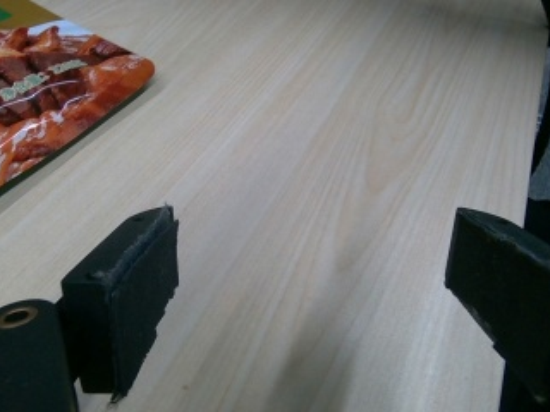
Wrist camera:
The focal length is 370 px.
Input: how far is pixel [463, 18] from pixel [344, 258] in real life
Answer in a sentence.
Output: The estimated distance from pixel [463, 18] to pixel [344, 258] is 8.6 inches.
Input: I need the actual distance from pixel [110, 157] to pixel [370, 122], not the on-screen one. Answer in a sentence.
Output: The distance of pixel [110, 157] from pixel [370, 122] is about 5.1 inches.
Input: Work out how far pixel [485, 254] is from the camera's viewpoint. Answer in a sentence.
Output: The depth of pixel [485, 254] is 3.2 inches.
Input: What depth does the camera see pixel [370, 122] at? Answer in a sentence.
Output: In camera coordinates, pixel [370, 122] has a depth of 7.7 inches.
Input: Ranking pixel [110, 157] and pixel [480, 309] by distance from the camera, which comes out farther? Answer in a sentence.
Output: Of pixel [110, 157] and pixel [480, 309], the camera is farther from pixel [110, 157].
Input: What distance is pixel [344, 258] from the camera at? Answer in a sentence.
Output: Pixel [344, 258] lies at roughly 6.0 inches from the camera.
